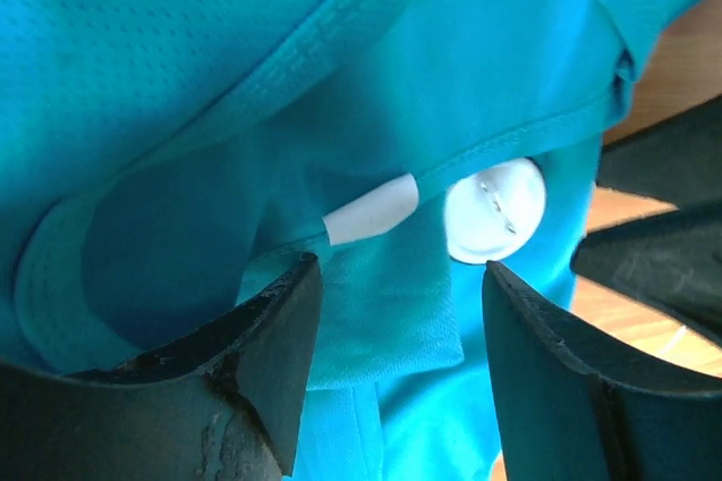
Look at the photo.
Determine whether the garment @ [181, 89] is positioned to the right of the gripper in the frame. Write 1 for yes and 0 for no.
0
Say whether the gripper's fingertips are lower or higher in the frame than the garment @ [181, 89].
lower
